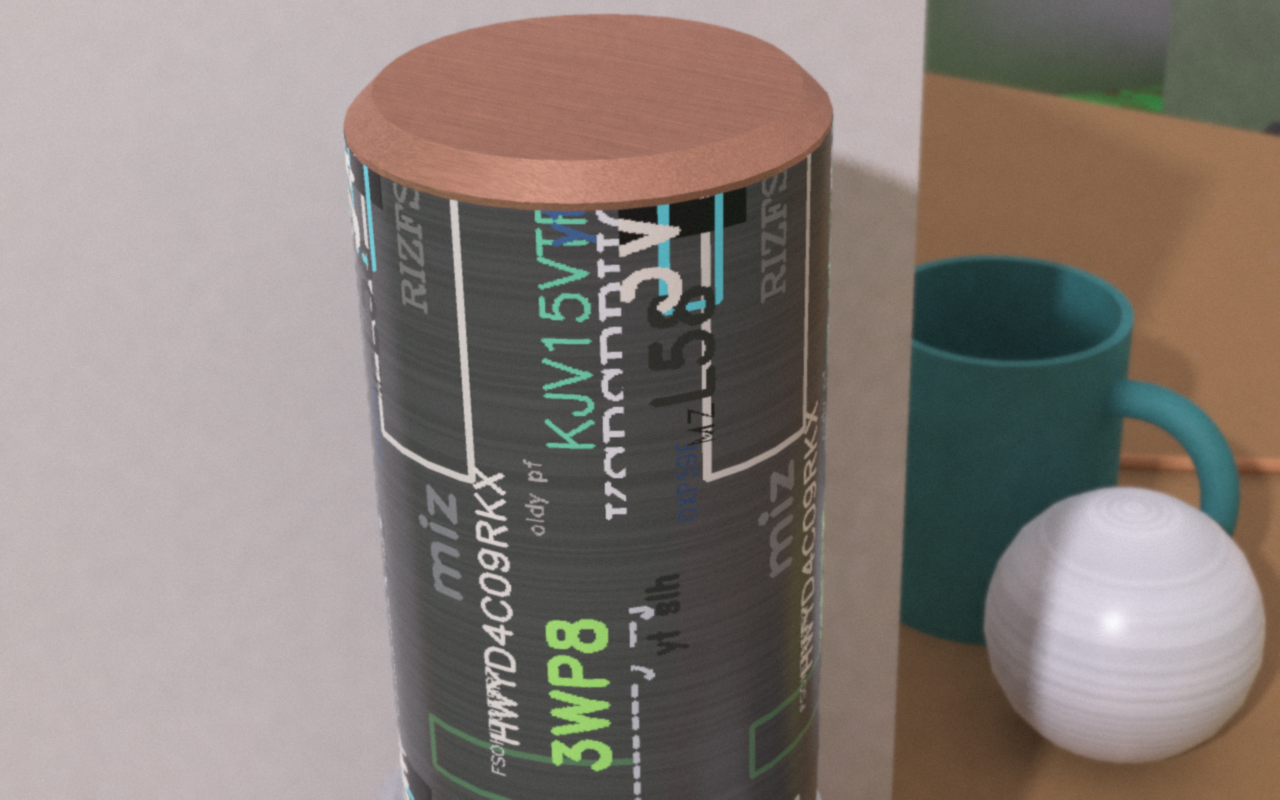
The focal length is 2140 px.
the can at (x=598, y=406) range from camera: 27.4cm
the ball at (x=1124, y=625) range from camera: 48.9cm
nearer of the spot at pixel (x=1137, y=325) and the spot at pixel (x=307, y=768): the spot at pixel (x=307, y=768)
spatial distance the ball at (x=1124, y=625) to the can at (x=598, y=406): 25.0cm
